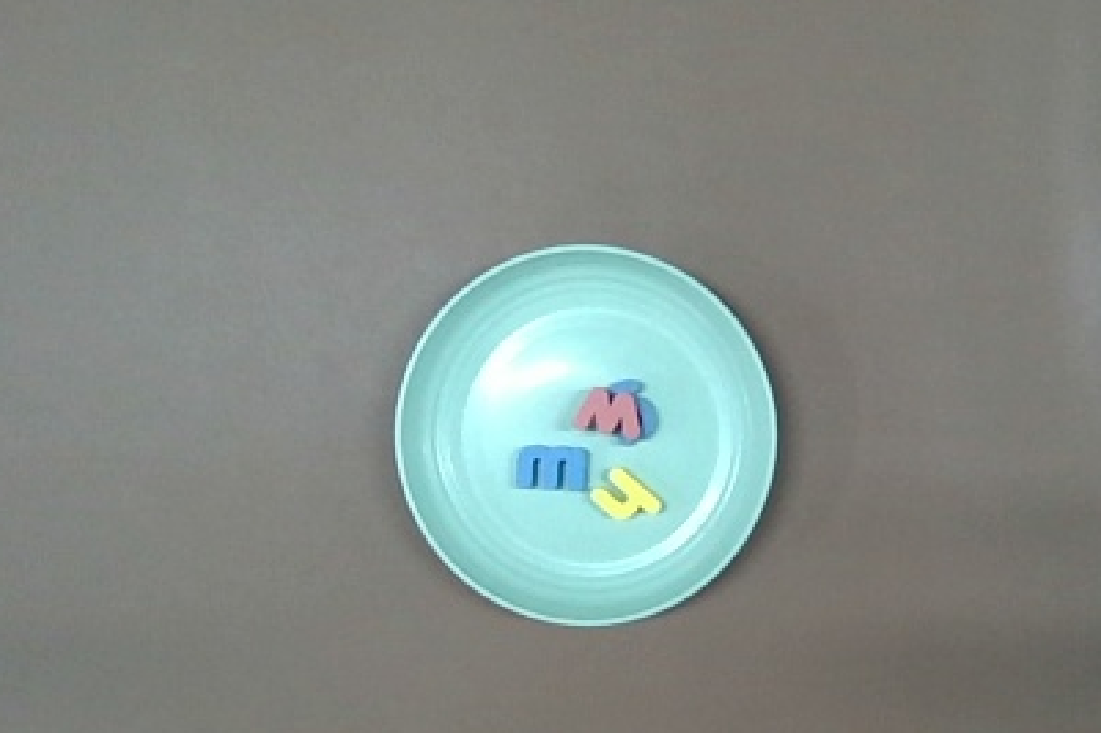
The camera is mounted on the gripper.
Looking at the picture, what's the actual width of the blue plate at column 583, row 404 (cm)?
I'd estimate 20.0 cm.
